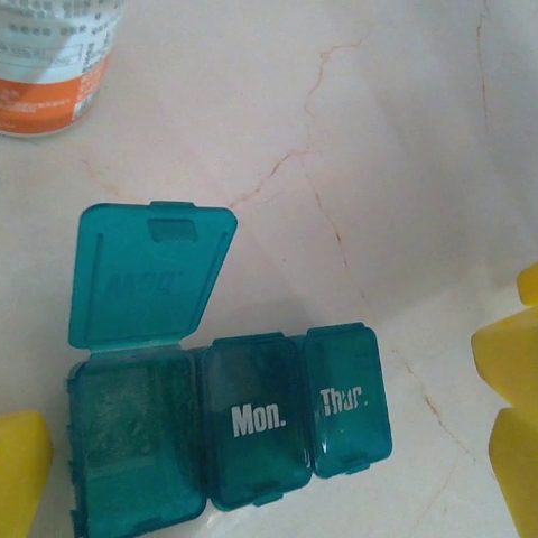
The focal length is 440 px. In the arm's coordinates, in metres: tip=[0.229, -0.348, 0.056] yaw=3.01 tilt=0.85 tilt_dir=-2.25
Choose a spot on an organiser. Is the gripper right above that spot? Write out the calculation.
Organiser: at (230, 423)
Going straight down, the gripper lands at: (240, 427)
Offset right in the picture: about -0.002 m
Offset up in the picture: about 0.001 m
Picture right, in the arm's axes = (cos(yaw), sin(yaw)) = (cos(3.01), sin(3.01)) = (-0.991, 0.131)
Picture up, in the arm's axes = (-sin(yaw), cos(yaw)) = (-0.131, -0.991)
Move = offset right * picture right + offset up * picture up = -0.002 * (-0.991, 0.131) + 0.001 * (-0.131, -0.991) = (0.002, -0.001) m
Goal = tip + move = (0.229, -0.348) + (0.002, -0.001) = (0.231, -0.349) m
Length of the move = sqrt(0.002^2 + (-0.001)^2) = 0.002 m
Lined up (within 0.02 m)? 0.002 < 0.02, so yes
